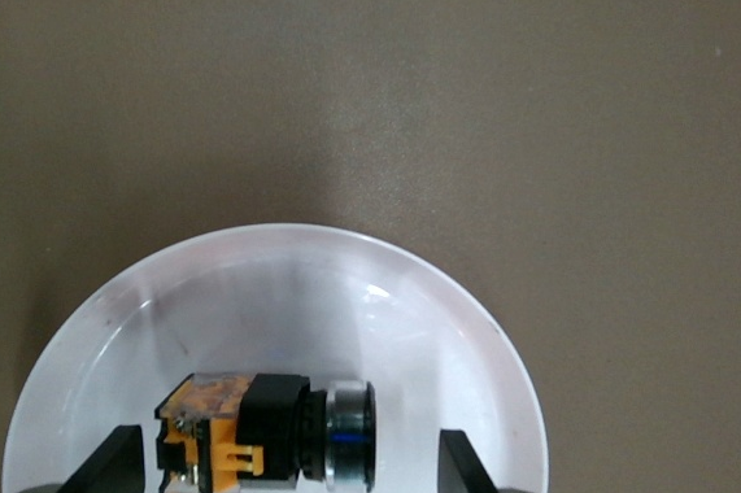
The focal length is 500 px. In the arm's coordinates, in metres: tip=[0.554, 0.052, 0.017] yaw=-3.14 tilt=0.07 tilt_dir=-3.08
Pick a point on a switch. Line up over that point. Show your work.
Switch: at (267, 436)
Where the gripper would land: (295, 441)
Gap right in the picture ≈ -0.008 m
Gap up in the picture ≈ 0.009 m
Picture right, in the arm's axes = (cos(yaw), sin(yaw)) = (cos(-3.14), sin(-3.14)) = (-1.000, -0.002)
Picture up, in the arm's axes = (-sin(yaw), cos(yaw)) = (0.002, -1.000)
Move = gap right × picture right + gap up × picture up = -0.008 × (-1.000, -0.002) + 0.009 × (0.002, -1.000) = (0.008, -0.009) m
Goal = tip + move = (0.554, 0.052) + (0.008, -0.009) = (0.562, 0.043) m
Distance to move = √(0.008² + (-0.009)²) = 0.012 m
Lined up already (within 0.02 m)? 0.012 < 0.02, so yes
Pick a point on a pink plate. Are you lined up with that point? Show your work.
Pink plate: at (275, 297)
Where the gripper would land: (295, 441)
Gap right in the picture ≈ -0.006 m
Gap up in the picture ≈ 0.045 m
Picture right, in the arm's axes = (cos(yaw), sin(yaw)) = (cos(-3.14), sin(-3.14)) = (-1.000, -0.002)
Picture up, in the arm's axes = (-sin(yaw), cos(yaw)) = (0.002, -1.000)
Move = gap right × picture right + gap up × picture up = -0.006 × (-1.000, -0.002) + 0.045 × (0.002, -1.000) = (0.006, -0.045) m
Goal = tip + move = (0.554, 0.052) + (0.006, -0.045) = (0.560, 0.007) m
Distance to move = √(0.006² + (-0.045)²) = 0.045 m
Lined up (within 0.02 m)? 0.045 ≥ 0.02, so no
